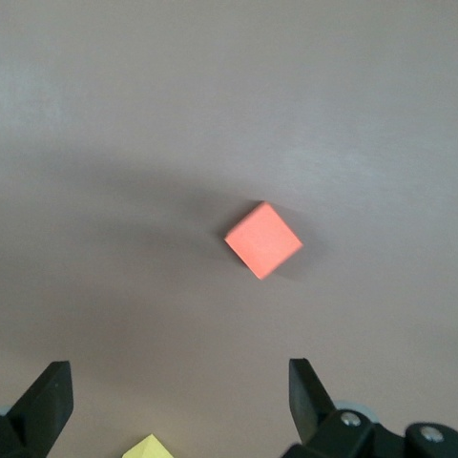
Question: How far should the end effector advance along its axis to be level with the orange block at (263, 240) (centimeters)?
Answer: 24.8 centimeters

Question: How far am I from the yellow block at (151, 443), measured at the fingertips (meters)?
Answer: 0.430 meters

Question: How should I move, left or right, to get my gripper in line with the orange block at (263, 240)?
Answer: right

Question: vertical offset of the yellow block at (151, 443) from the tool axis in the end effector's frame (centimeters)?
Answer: down by 27.8 centimeters

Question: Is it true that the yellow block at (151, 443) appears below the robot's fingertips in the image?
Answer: yes

